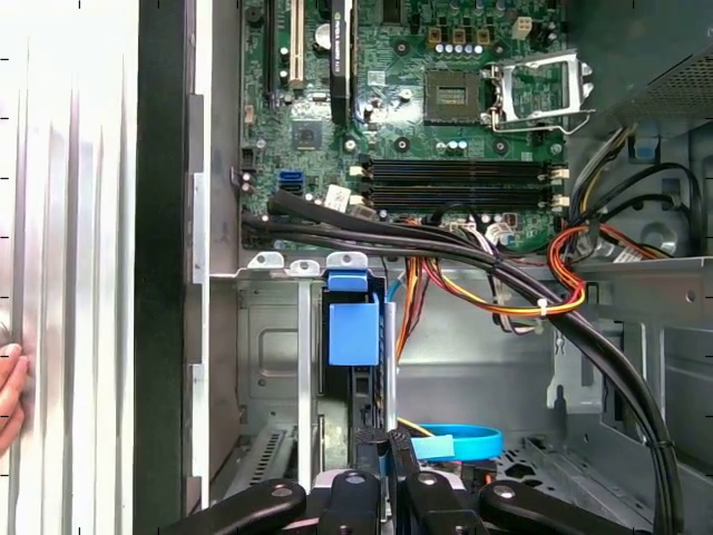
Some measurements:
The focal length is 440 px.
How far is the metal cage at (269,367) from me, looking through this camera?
about 33.7 cm
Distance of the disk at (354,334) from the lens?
about 18.6 cm
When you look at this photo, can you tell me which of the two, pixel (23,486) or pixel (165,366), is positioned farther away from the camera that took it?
pixel (23,486)
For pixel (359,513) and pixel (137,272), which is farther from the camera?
pixel (137,272)
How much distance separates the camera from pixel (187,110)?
about 17.4 cm
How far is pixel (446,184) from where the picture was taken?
about 32.8 cm
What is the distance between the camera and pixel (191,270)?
about 17.4 cm
